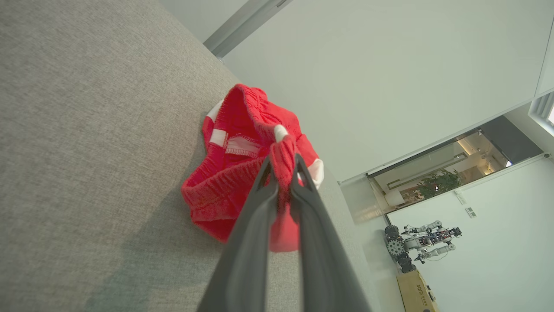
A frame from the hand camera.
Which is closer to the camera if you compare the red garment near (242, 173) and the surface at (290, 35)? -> The red garment near (242, 173), by the look of it.
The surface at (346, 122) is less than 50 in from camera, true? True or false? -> true
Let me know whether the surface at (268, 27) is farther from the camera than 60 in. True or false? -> false
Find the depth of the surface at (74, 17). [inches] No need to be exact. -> 6 in.
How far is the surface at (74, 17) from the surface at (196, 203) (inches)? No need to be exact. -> Around 7 in, point to point.
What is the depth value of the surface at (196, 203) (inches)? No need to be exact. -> About 6 in from the camera.
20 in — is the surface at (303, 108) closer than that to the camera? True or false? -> false
